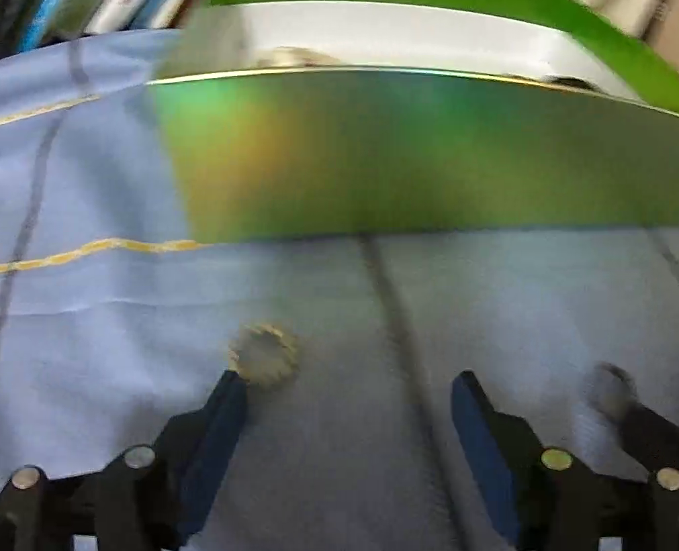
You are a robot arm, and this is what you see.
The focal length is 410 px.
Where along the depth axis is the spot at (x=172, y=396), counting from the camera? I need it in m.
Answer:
0.122 metres.
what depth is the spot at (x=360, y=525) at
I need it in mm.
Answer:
104 millimetres.
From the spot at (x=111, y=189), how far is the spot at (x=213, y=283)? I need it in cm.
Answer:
8.3 centimetres.
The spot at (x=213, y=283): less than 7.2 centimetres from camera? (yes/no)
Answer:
No.
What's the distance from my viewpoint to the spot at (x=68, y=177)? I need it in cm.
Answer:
18.1 centimetres.
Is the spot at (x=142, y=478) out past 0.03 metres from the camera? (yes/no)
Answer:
Yes.
